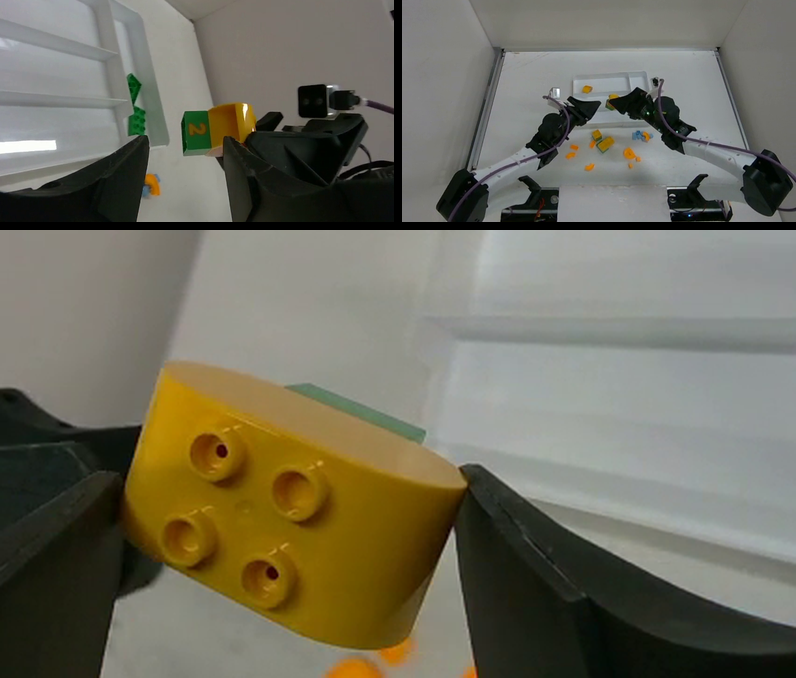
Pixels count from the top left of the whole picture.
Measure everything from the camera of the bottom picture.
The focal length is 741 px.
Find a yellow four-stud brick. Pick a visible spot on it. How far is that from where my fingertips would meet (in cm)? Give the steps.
Where the fingertips would meet: pixel (291, 484), depth ~ 14.9 cm
Yellow four-stud brick: pixel (295, 524), depth ~ 11.7 cm
Forward = object depth - fingertip depth = 11.7 - 14.9 = -3.2 cm
Right of the fingertips ~ 0.2 cm
Down from the fingertips ~ 0.2 cm
Total distance = sqrt(forward**2 + right**2 + down**2) = sqrt((-3.2)**2 + 0.2**2 + 0.2**2) = 3.2 cm
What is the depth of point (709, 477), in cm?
28.2
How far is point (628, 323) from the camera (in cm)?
30.4
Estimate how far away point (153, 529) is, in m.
0.126
